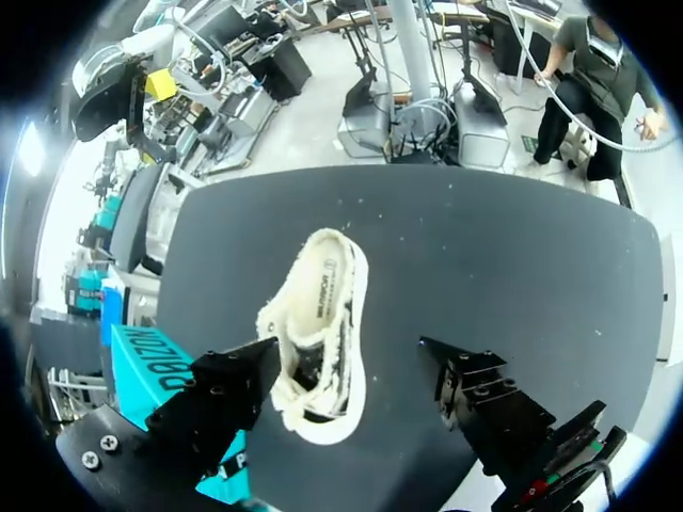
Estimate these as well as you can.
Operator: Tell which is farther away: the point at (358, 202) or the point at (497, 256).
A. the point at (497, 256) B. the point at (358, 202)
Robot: B. the point at (358, 202)
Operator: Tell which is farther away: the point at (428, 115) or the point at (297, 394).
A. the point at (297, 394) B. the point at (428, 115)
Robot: B. the point at (428, 115)
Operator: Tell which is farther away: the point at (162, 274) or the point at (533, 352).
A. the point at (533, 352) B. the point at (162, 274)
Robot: B. the point at (162, 274)
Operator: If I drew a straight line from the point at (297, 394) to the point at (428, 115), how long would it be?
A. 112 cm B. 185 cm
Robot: A. 112 cm
